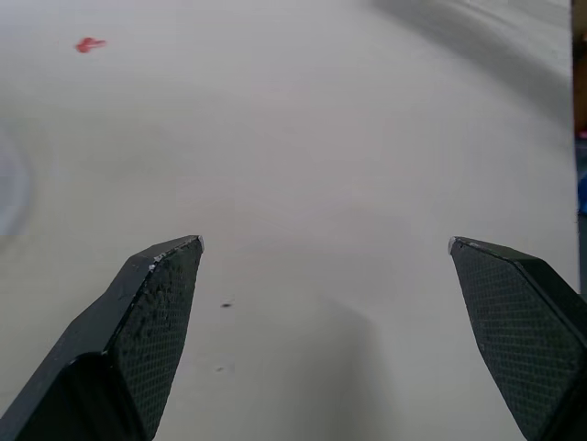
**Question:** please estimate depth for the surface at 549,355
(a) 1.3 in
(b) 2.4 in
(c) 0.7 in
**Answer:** (b)

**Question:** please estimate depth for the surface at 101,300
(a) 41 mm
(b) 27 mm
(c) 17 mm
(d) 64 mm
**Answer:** (d)

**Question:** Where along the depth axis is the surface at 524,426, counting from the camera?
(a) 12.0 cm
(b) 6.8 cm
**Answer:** (b)

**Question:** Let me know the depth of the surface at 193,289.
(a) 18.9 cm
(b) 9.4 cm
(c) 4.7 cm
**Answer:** (b)

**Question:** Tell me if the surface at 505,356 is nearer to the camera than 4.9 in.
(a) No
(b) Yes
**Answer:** (b)

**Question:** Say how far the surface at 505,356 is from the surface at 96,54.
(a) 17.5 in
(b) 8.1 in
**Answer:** (b)

